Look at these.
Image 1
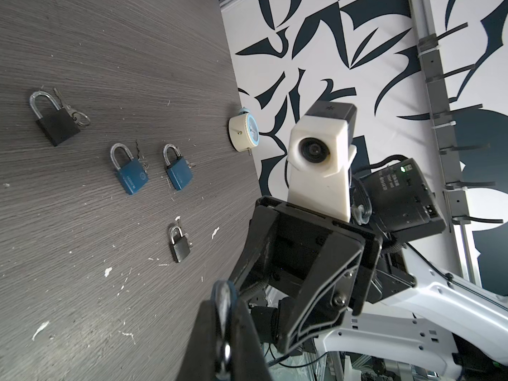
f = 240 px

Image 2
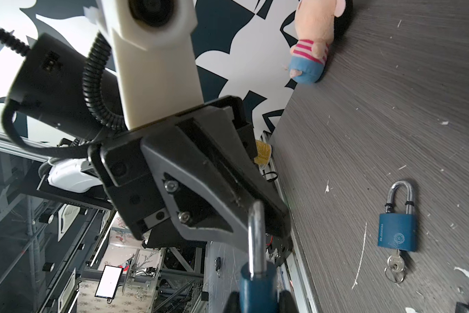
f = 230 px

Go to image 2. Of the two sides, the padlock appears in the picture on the right.
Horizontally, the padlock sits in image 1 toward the left.
